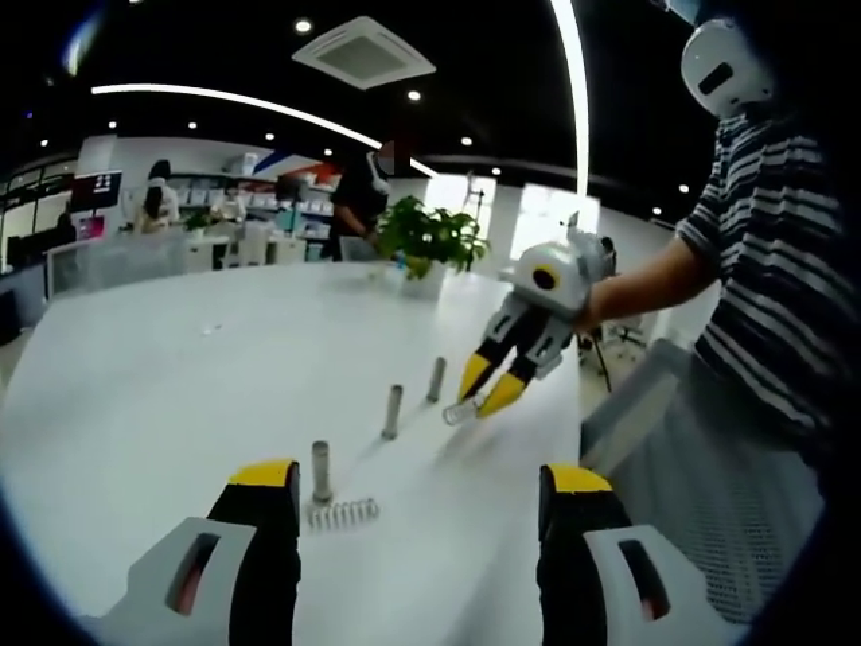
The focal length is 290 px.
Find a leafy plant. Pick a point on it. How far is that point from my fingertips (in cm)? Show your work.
Where the fingertips would meet: pixel (433, 468), depth ≈ 11.6 cm
Leafy plant: pixel (425, 234), depth ≈ 85.2 cm
Ahead = object depth - fingertip depth = 85.2 - 11.6 = 73.6 cm
Right of the fingertips ≈ -0.2 cm
Down from the fingertips ≈ -37.0 cm
Total distance = sqrt(ahead^2 + right^2 + down^2) = sqrt(73.6^2 + (-0.2)^2 + (-37.0)^2) = 82.4 cm
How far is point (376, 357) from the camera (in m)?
0.45
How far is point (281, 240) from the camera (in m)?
2.71
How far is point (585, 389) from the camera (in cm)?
232.7
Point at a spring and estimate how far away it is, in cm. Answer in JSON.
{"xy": [342, 514], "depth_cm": 17.6}
